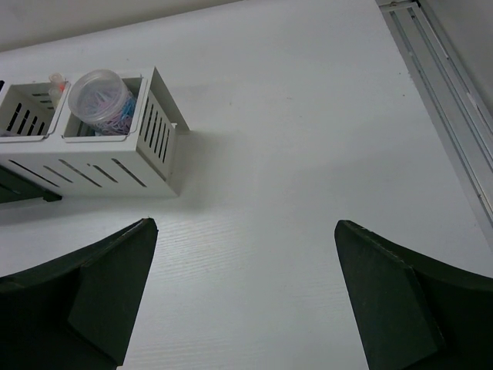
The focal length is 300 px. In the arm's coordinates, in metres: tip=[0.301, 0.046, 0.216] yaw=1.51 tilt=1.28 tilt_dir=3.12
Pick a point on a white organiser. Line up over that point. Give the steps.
White organiser: pixel (57, 152)
Going straight down, the gripper lands at: (272, 280)
Error right in the picture ≈ -0.205 m
Error up in the picture ≈ 0.112 m
Picture right, in the arm's axes = (cos(yaw), sin(yaw)) = (cos(1.51), sin(1.51)) = (0.061, 0.998)
Picture up, in the arm's axes = (-sin(yaw), cos(yaw)) = (-0.998, 0.061)
Move = error right × picture right + error up × picture up = -0.205 × (0.061, 0.998) + 0.112 × (-0.998, 0.061) = (-0.124, -0.198) m
Goal = tip + move = (0.301, 0.046) + (-0.124, -0.198) = (0.177, -0.152) m
Length of the move = √((-0.124)² + (-0.198)²) = 0.234 m
Lined up to begin with (within 0.02 m)? 0.234 ≥ 0.02, so no
